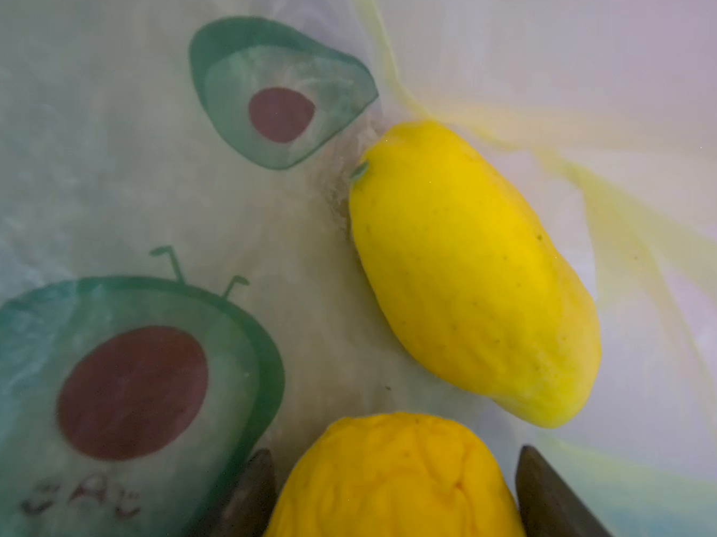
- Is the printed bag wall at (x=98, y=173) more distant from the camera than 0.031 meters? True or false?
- true
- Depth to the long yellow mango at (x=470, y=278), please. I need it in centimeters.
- 8.6 centimeters
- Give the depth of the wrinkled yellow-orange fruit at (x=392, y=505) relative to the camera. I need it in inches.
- 2.6 inches
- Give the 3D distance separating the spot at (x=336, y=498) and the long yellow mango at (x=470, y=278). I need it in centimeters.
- 5.2 centimeters
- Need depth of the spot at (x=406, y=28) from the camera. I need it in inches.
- 4.9 inches
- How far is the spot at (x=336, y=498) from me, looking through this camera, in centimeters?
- 7.0 centimeters
